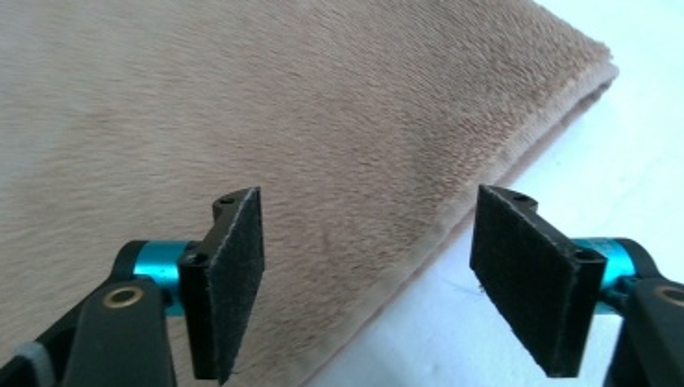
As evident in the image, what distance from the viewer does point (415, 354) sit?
5.06 inches

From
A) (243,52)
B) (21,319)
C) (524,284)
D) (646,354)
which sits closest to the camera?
(646,354)

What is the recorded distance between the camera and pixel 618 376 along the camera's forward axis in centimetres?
6.6

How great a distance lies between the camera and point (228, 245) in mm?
76

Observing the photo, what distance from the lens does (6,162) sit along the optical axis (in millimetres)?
149

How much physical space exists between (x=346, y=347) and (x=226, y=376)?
2.48 inches

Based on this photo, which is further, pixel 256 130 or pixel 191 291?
pixel 256 130

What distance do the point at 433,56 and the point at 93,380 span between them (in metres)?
0.156

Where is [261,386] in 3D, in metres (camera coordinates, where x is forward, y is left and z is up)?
(0.121, 0.025, -0.059)

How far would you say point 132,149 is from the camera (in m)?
0.148

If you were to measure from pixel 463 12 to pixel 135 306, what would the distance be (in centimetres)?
16.7

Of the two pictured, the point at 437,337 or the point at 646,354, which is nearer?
the point at 646,354

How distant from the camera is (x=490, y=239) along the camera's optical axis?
9.3cm

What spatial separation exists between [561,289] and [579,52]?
0.118 m

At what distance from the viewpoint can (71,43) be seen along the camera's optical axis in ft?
0.571

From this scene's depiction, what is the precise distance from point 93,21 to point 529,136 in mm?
190

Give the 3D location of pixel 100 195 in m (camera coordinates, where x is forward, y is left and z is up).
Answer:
(0.143, 0.089, -0.001)

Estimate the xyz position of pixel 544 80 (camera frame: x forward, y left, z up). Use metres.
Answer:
(0.148, -0.073, 0.041)

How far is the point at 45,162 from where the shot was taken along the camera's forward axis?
0.150 m

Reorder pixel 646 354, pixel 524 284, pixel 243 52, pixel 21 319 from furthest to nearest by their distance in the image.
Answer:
pixel 243 52, pixel 21 319, pixel 524 284, pixel 646 354

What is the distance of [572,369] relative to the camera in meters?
0.073

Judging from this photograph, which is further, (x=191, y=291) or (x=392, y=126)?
(x=392, y=126)

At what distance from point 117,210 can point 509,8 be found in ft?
0.565
